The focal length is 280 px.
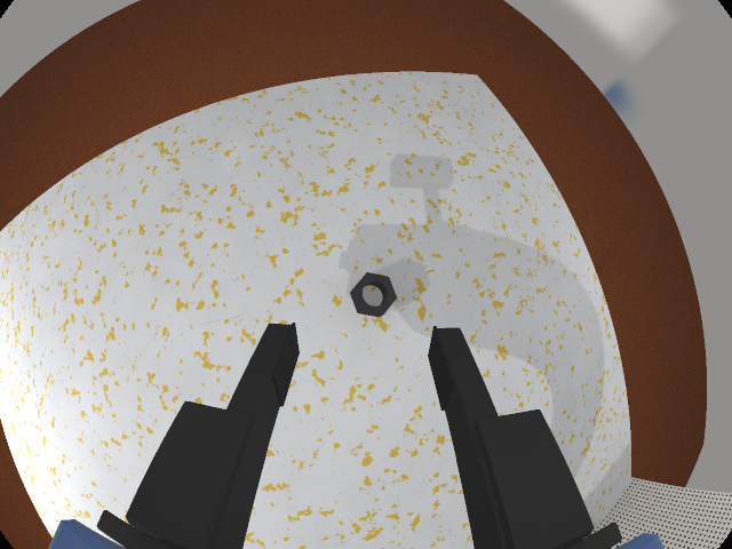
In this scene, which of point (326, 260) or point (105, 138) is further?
point (105, 138)

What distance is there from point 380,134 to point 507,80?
221.7 cm

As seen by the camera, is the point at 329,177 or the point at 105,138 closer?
the point at 329,177

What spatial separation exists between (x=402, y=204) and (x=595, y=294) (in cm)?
30.4

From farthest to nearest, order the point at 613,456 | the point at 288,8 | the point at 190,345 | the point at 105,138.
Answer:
the point at 288,8 → the point at 105,138 → the point at 613,456 → the point at 190,345

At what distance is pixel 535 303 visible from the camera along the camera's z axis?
27.0 centimetres

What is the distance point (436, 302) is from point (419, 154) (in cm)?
16.5

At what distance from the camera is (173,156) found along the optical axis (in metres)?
0.235

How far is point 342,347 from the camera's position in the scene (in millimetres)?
222

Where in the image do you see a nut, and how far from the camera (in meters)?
[381,286], 0.232 meters

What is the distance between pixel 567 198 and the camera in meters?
1.378

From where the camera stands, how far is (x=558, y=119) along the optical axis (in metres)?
1.647

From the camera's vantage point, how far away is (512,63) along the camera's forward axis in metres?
1.773

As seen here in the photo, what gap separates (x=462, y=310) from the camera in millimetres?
250

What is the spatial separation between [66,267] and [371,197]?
1.164 feet

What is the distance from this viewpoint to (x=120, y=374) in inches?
6.85

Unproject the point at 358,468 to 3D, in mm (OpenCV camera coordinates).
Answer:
(-6, 165, 197)

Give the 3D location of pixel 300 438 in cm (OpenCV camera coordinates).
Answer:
(-5.4, 13.5, 19.6)
